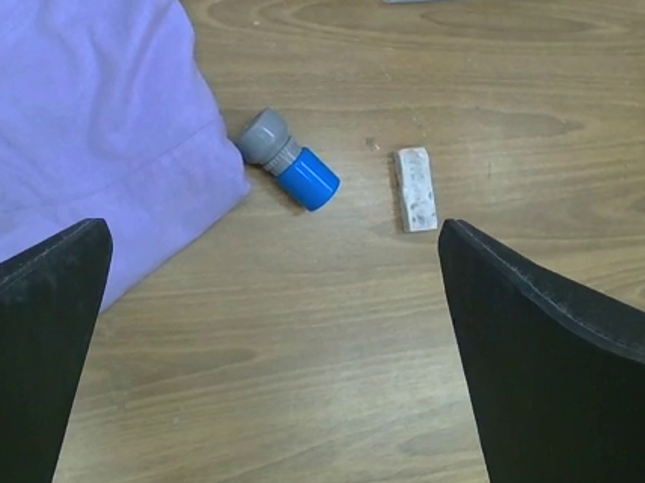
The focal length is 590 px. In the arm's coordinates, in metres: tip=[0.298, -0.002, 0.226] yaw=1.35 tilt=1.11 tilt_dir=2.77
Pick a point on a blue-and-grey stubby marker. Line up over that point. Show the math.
Blue-and-grey stubby marker: pixel (265, 145)
Going straight down, the gripper lands at: (184, 266)
Gap right in the picture ≈ 0.041 m
Gap up in the picture ≈ 0.068 m
Picture right, in the arm's axes = (cos(yaw), sin(yaw)) = (cos(1.35), sin(1.35)) = (0.219, 0.976)
Picture up, in the arm's axes = (-sin(yaw), cos(yaw)) = (-0.976, 0.219)
Move = gap right * picture right + gap up * picture up = 0.041 * (0.219, 0.976) + 0.068 * (-0.976, 0.219) = (-0.057, 0.055) m
Target = tip + move = (0.298, -0.002) + (-0.057, 0.055) = (0.241, 0.053) m
Length of the move = sqrt((-0.057)^2 + 0.055^2) = 0.079 m
Lined up before the move (within 0.02 m)? 0.079 >= 0.02, so no
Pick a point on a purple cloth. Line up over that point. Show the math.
Purple cloth: pixel (50, 103)
Going straight down, the gripper lands at: (184, 266)
Gap right in the picture ≈ -0.076 m
Gap up in the picture ≈ 0.082 m
Picture right, in the arm's axes = (cos(yaw), sin(yaw)) = (cos(1.35), sin(1.35)) = (0.219, 0.976)
Picture up, in the arm's axes = (-sin(yaw), cos(yaw)) = (-0.976, 0.219)
Move = gap right * picture right + gap up * picture up = -0.076 * (0.219, 0.976) + 0.082 * (-0.976, 0.219) = (-0.097, -0.056) m
Target = tip + move = (0.298, -0.002) + (-0.097, -0.056) = (0.201, -0.058) m
Length of the move = sqrt((-0.097)^2 + (-0.056)^2) = 0.112 m
Lined up before the move (within 0.02 m)? 0.112 >= 0.02, so no
